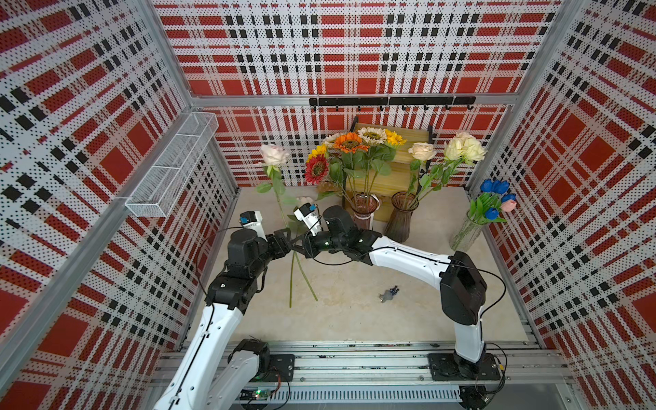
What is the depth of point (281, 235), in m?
0.67
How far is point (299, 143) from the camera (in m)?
1.10
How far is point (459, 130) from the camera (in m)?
1.05
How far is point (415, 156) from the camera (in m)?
0.80
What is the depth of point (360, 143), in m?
0.76
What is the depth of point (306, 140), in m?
1.09
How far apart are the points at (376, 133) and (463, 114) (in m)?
0.45
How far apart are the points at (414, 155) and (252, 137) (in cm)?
68.6
